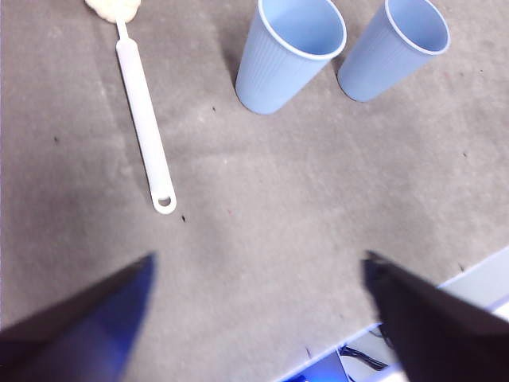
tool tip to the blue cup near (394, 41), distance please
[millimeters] About 311 millimeters.
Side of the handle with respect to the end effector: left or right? Left.
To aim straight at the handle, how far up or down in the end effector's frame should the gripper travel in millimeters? 28 millimeters up.
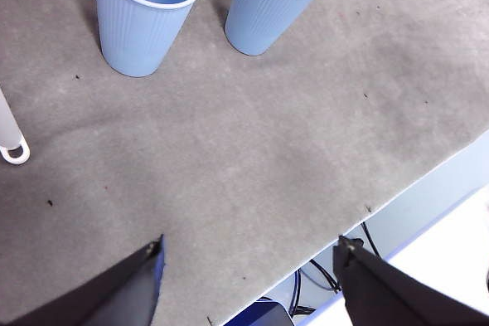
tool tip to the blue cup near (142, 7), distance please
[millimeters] About 219 millimeters.
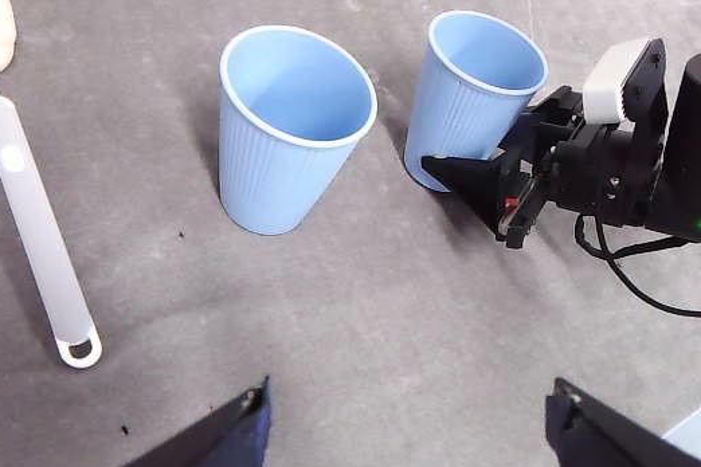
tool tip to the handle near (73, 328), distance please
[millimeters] About 248 millimeters.
